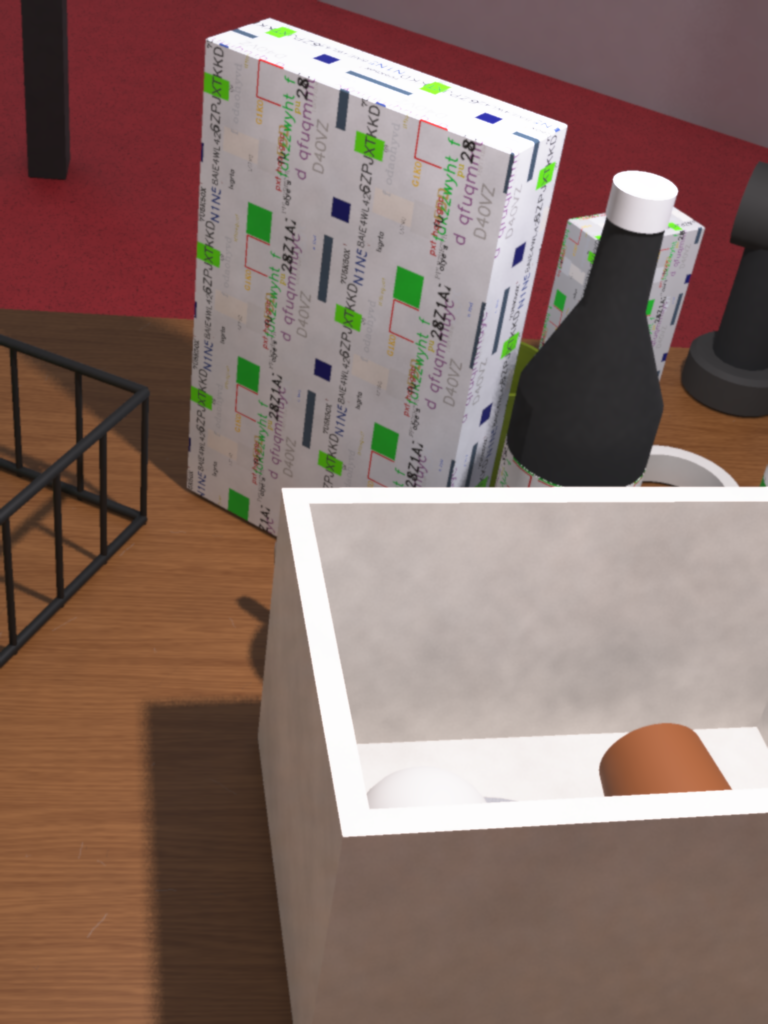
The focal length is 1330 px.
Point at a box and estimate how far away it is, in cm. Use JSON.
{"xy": [355, 271], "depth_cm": 71.7}
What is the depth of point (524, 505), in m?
0.634
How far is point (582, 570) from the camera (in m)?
0.667
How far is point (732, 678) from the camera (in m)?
0.739
